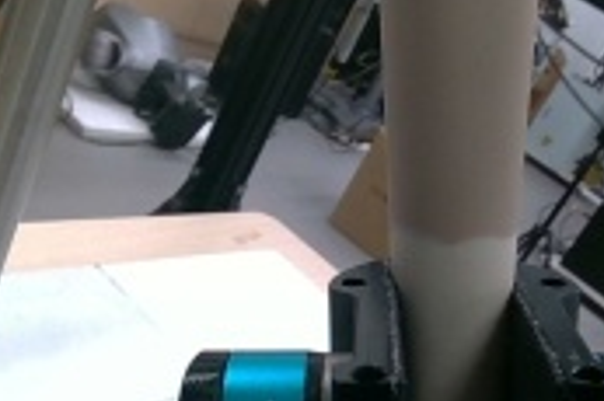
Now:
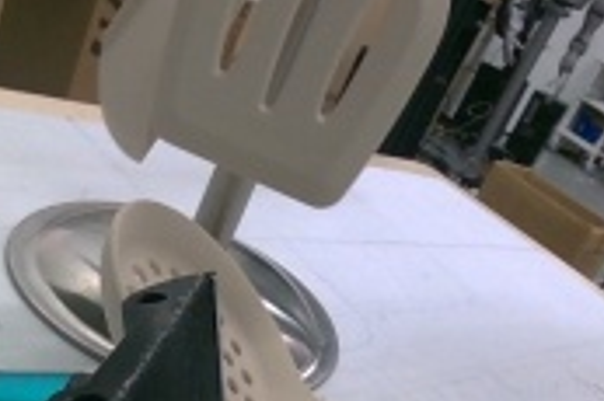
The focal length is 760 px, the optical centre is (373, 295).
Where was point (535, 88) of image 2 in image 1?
hidden
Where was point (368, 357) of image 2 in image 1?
out of view
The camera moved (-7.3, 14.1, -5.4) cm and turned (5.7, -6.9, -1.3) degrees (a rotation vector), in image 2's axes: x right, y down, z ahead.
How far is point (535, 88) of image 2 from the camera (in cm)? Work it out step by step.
Same point in image 1: hidden, so can't triangulate
Depth ≈ 375.4 cm
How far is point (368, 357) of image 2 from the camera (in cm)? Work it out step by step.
Same point in image 1: out of view, so can't triangulate
Depth ≈ 36.5 cm
